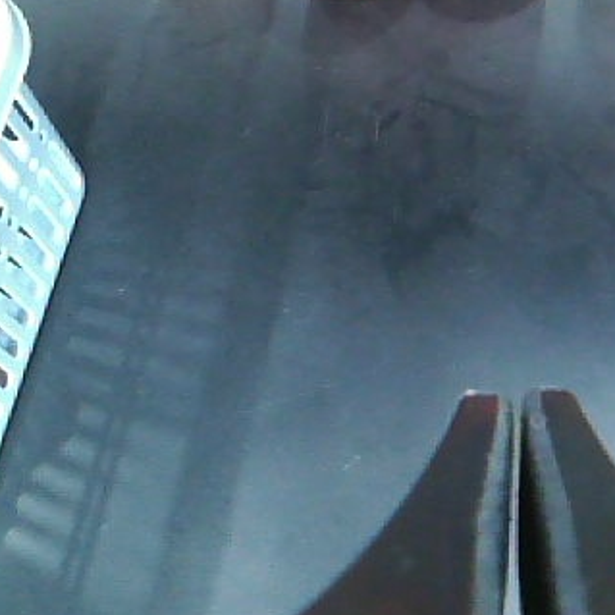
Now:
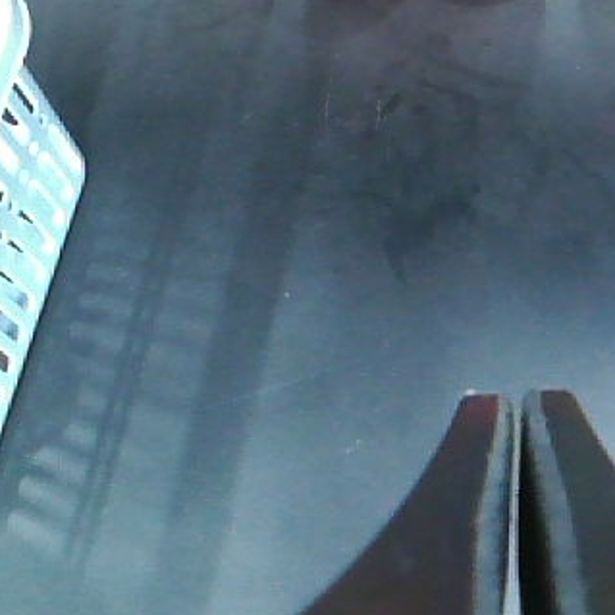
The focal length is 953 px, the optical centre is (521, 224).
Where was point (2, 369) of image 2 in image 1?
[1, 385]
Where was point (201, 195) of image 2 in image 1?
[200, 211]
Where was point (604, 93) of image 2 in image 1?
[602, 108]
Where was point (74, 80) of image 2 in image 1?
[74, 95]
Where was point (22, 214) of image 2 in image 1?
[21, 230]
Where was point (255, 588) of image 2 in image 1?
[253, 606]
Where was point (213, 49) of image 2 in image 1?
[212, 64]
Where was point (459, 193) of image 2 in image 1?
[458, 208]
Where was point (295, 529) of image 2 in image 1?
[294, 546]
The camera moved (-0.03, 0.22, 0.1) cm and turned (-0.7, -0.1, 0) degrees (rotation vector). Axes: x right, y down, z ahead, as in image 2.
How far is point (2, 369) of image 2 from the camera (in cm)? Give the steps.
In image 1: (1, 385)
Lens distortion: small
Corrected for the turn = (1, 385) rotated by (0.7, 0.1, 0) degrees = (4, 373)
Disparity in y = 373 − 369 = 4 px, too small to triangulate
Estimated depth ≈ 48.2 cm
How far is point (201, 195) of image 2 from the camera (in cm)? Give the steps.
In image 1: (200, 211)
Lens distortion: small
Corrected for the turn = (200, 211) rotated by (0.7, 0.1, 0) degrees = (202, 199)
Disparity in y = 199 − 195 = 4 px, too small to triangulate
Estimated depth ≈ 54.8 cm
